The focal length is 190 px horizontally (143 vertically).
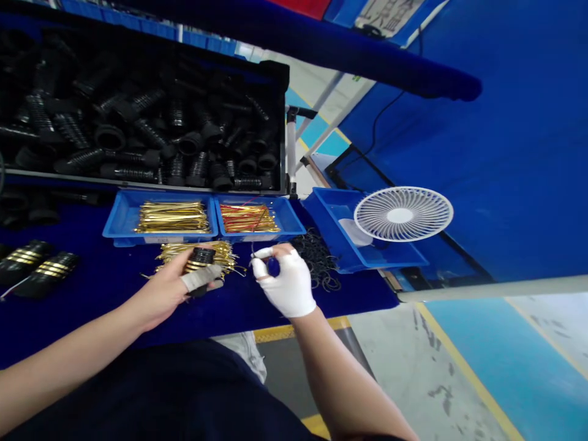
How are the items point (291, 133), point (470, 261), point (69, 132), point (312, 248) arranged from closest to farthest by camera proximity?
point (69, 132)
point (312, 248)
point (470, 261)
point (291, 133)

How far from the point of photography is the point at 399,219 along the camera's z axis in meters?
0.473

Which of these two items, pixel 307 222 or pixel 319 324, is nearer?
pixel 319 324

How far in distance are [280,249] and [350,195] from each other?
394 mm

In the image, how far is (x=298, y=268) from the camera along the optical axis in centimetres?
29.3

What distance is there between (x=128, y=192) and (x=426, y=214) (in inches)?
24.02

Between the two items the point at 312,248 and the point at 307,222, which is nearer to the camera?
the point at 312,248

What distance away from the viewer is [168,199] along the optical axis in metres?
0.375

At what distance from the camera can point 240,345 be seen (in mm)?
382

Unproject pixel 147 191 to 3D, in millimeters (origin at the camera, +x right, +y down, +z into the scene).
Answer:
(-313, -85, 341)

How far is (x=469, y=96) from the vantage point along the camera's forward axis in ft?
1.506

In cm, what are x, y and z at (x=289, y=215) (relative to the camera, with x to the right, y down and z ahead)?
(-1.7, -1.8, 50.8)

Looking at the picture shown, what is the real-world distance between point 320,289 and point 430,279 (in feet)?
0.945

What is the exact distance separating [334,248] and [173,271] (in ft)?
1.283

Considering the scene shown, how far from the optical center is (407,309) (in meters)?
1.949

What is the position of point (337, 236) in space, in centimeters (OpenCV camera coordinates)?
(9.5, 4.9, 52.2)

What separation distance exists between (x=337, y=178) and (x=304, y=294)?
0.648 meters

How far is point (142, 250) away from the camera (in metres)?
0.318

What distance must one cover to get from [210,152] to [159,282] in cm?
37.1

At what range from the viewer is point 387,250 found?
2.049 ft

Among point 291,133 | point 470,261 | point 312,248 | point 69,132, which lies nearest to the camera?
point 69,132

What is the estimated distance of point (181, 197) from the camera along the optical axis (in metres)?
0.384

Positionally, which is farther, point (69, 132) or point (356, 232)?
point (356, 232)
